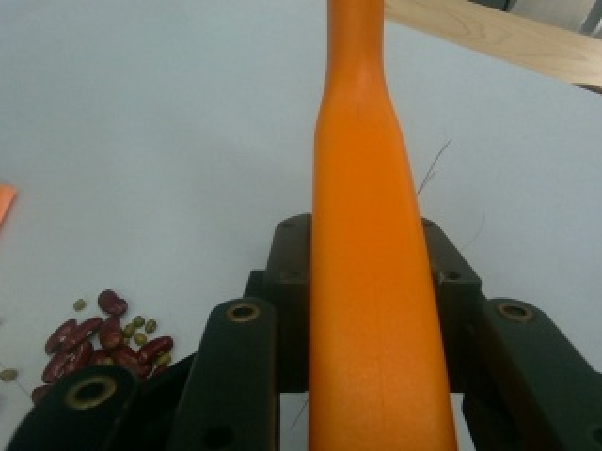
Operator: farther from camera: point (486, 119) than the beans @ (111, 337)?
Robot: yes
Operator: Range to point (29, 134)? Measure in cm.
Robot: Depth: 23.5 centimetres.
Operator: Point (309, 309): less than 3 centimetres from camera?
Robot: no
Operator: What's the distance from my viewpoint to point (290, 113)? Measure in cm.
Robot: About 23.5 centimetres from the camera.
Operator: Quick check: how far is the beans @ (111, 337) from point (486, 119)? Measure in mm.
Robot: It's about 216 millimetres.
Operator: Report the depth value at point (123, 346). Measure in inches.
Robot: Estimated at 6.3 inches.
